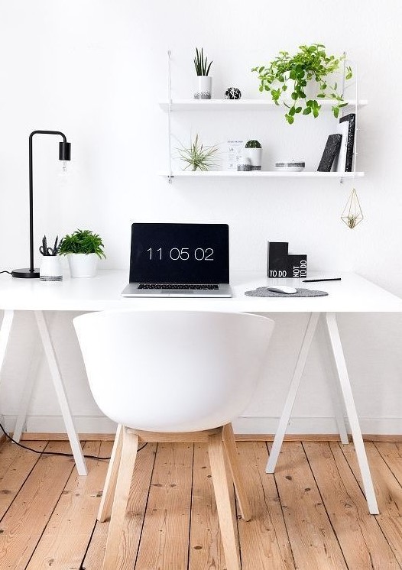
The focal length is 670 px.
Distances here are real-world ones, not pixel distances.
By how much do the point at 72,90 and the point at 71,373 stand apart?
1.24m

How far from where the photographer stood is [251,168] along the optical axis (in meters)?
2.75

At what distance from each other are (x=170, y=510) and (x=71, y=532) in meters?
0.35

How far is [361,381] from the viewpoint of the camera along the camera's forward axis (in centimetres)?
302

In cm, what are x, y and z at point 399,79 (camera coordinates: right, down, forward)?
(84, -87, 283)

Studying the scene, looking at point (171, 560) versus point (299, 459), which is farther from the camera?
point (299, 459)

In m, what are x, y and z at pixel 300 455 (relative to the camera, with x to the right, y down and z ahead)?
(0.43, 0.73, 2.87)

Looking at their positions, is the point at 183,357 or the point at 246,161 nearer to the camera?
the point at 183,357

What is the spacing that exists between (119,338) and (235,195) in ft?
4.34

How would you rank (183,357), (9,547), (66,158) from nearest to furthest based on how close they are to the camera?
(183,357) → (9,547) → (66,158)

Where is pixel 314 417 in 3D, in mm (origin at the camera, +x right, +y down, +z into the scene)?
(515, 602, 3037)

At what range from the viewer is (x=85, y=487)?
2.54m

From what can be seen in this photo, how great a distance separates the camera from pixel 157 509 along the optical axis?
2365 millimetres

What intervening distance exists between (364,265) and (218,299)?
97cm

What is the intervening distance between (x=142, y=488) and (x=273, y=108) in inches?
63.9

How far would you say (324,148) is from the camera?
2.86m

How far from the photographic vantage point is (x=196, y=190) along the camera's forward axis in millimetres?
2912

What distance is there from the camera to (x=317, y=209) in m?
2.92

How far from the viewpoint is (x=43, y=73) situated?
9.34ft

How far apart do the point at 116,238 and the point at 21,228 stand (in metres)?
0.42

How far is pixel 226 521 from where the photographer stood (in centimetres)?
190

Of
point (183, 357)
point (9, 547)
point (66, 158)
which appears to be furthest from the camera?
point (66, 158)

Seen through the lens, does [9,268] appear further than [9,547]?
Yes
